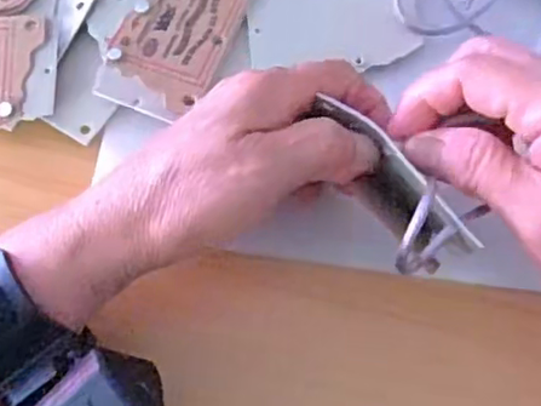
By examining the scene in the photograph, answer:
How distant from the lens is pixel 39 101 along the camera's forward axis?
33.7 cm

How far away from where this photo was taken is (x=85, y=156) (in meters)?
0.34

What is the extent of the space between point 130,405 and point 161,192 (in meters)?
0.07

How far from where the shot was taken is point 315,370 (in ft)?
1.12

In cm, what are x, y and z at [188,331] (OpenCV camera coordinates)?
(-3.9, 5.9, 33.7)

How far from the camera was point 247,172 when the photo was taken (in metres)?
0.26

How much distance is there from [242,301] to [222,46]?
0.399 ft

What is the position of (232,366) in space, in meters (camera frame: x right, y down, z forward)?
(-0.018, 0.075, 0.340)

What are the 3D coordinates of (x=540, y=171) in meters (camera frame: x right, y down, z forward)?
(0.091, -0.011, 0.259)

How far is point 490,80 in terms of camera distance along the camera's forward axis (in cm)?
26.2

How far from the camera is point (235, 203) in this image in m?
0.26

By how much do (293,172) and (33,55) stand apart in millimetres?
158

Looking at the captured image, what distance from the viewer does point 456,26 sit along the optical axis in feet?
1.20

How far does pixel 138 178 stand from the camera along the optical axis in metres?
0.26

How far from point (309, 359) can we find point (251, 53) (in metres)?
0.15

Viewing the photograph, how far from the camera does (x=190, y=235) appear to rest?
0.856 feet

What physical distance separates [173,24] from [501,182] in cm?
17.5
